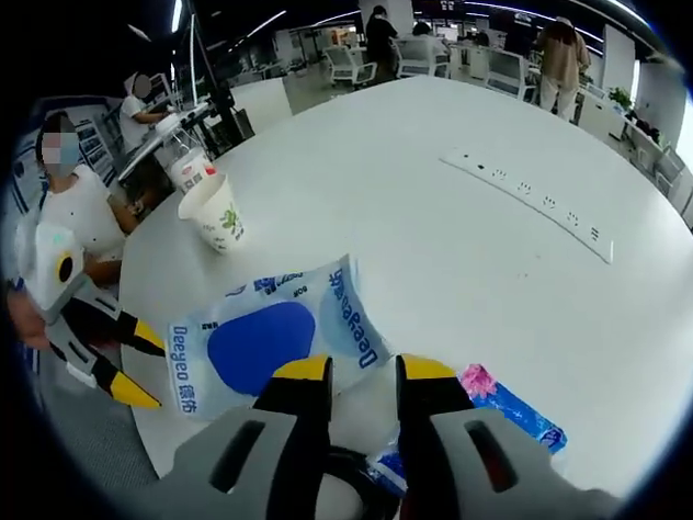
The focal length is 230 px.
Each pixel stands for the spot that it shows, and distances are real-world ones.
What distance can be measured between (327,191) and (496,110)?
50.6cm

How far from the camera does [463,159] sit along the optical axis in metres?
0.288

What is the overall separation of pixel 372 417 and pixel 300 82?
17.220ft

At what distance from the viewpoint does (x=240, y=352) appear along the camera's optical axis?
6.82 inches

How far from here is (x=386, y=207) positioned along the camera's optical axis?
254mm

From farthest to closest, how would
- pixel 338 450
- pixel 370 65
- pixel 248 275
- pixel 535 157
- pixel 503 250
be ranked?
pixel 370 65 → pixel 535 157 → pixel 248 275 → pixel 503 250 → pixel 338 450

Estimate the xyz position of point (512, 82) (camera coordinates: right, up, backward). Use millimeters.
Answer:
(1571, 1696, -1287)

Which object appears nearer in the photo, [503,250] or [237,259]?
[503,250]

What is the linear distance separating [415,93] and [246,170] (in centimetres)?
50.7

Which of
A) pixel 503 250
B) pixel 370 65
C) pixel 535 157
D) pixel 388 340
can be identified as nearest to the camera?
pixel 388 340

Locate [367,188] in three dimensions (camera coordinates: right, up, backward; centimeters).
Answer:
(2.6, 9.0, -28.1)

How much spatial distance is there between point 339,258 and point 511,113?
23.12 inches

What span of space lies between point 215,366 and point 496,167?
0.419 metres

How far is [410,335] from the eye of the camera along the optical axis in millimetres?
169

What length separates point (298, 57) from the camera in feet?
11.824

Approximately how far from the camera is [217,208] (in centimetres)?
20.8

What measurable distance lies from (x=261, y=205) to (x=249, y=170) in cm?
13.6

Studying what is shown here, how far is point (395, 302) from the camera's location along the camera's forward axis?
0.614 feet

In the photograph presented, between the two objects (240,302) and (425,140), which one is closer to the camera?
(240,302)

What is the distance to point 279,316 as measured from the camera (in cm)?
18.7

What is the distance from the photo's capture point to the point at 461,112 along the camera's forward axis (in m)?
0.401

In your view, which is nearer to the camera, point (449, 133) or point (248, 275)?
point (248, 275)

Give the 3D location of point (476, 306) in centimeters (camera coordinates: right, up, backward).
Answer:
(10.7, -3.9, -16.8)
